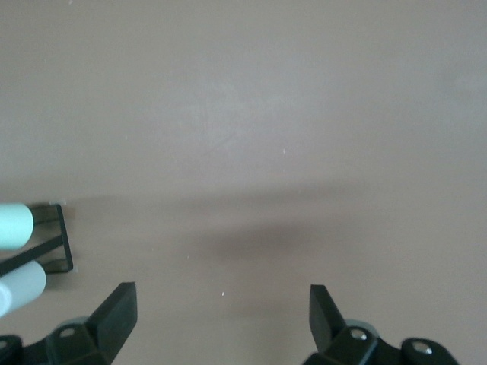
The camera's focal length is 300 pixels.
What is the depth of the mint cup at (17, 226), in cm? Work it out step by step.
True span ≈ 7.1 cm
Edge pixels: (17, 203), (17, 249)
Span in pixels = 249 - 203 = 46 px
Distance = focal length * true span / span in pixels = 300 * 7.1 / 46 = 46.3 cm
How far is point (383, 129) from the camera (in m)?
0.529
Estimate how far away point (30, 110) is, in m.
0.524
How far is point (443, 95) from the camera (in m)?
0.521
